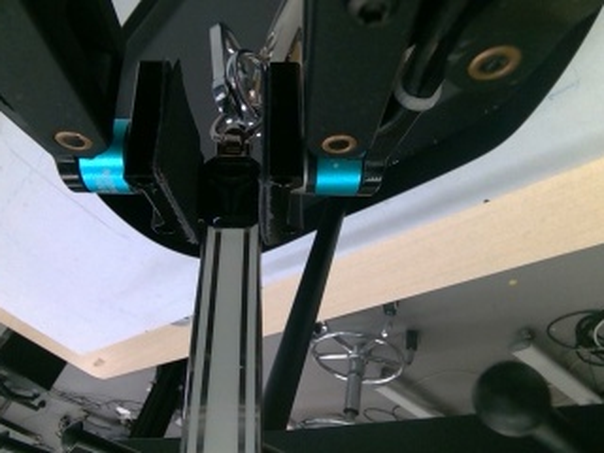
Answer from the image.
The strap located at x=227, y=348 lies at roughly 8.9 centimetres from the camera.
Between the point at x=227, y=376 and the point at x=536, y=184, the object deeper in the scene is the point at x=536, y=184.
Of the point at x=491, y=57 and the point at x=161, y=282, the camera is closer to the point at x=491, y=57.
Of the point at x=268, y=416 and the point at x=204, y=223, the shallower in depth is the point at x=204, y=223.
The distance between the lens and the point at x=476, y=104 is 21.0 centimetres.
